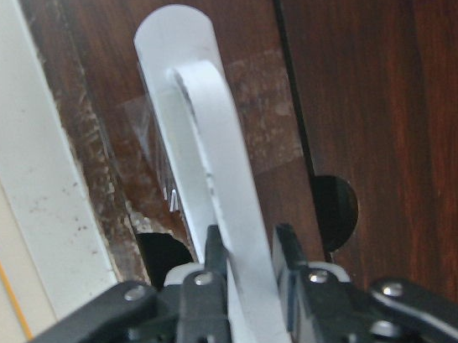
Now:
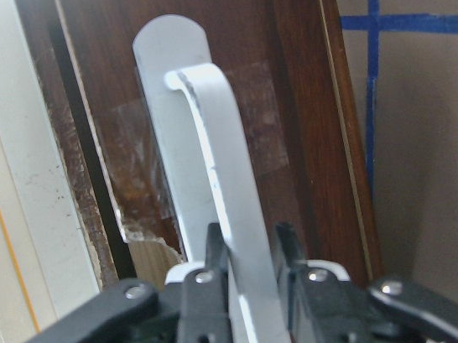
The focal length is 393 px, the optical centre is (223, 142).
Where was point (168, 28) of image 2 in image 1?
moved
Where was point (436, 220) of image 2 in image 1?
out of view
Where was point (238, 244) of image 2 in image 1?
moved
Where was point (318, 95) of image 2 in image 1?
[457, 64]
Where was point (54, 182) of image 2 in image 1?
[71, 207]
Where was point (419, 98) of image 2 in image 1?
out of view
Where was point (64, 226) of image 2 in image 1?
[89, 268]
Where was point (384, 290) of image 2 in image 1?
on the gripper
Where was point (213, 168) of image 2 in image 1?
moved
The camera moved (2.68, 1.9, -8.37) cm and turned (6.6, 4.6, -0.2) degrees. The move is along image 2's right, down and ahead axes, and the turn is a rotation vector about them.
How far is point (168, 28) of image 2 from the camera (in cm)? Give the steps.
In image 1: it moved, so can't triangulate
Estimated depth: about 14.1 cm
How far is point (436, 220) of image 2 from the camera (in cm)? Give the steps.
In image 1: out of view, so can't triangulate
Estimated depth: about 25.1 cm
